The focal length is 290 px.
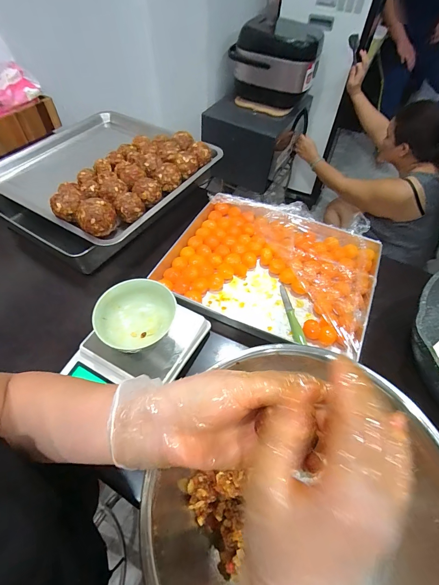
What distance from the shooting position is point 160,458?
0.214 m

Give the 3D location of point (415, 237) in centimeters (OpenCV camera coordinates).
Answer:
(84.1, -23.8, 126.5)

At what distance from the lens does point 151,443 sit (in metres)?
0.213

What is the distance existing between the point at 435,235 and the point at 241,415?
1.386m

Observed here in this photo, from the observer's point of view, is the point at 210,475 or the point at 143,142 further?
the point at 143,142

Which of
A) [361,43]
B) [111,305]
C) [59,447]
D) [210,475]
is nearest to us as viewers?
[59,447]

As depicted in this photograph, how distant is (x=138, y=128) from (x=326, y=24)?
1.036m

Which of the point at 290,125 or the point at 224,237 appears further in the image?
the point at 290,125

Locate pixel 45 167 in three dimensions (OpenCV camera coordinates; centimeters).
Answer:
(-40.5, -29.1, 68.5)

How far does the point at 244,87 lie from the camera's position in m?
1.262

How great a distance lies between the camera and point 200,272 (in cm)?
55.7

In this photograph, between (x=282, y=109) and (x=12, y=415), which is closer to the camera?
(x=12, y=415)

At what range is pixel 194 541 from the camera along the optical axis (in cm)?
38.9

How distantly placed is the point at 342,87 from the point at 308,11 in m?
0.325

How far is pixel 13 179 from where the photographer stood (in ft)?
2.181

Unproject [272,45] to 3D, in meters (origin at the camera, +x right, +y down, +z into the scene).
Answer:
(0.212, -0.996, 1.189)

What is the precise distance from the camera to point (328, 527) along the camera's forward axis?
0.482ft

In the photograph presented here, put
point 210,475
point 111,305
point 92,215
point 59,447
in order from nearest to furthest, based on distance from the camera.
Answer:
point 59,447 < point 210,475 < point 111,305 < point 92,215

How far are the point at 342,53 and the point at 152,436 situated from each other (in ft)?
5.481

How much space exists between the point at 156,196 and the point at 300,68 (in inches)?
39.85

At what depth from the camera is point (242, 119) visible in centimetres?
134.9

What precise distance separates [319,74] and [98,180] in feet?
4.266

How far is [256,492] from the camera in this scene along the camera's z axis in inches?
6.42
